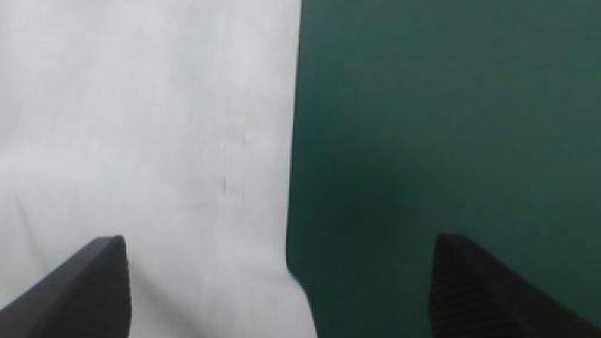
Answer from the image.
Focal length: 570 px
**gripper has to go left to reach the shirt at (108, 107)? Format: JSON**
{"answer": true}

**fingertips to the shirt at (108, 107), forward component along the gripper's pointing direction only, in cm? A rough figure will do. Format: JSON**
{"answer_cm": 7}

